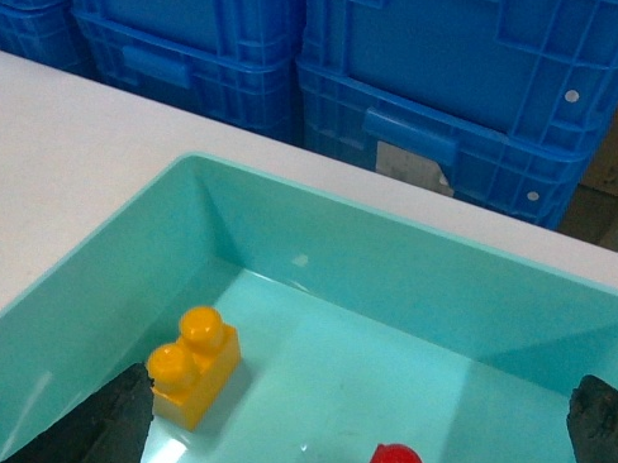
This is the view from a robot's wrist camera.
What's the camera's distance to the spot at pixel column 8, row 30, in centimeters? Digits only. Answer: 69.0
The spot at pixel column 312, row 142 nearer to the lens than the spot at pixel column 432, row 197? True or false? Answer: false
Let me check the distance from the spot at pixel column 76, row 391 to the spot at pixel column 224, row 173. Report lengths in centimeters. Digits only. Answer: 17.5
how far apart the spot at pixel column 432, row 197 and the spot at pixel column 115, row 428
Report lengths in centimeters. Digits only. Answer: 44.2
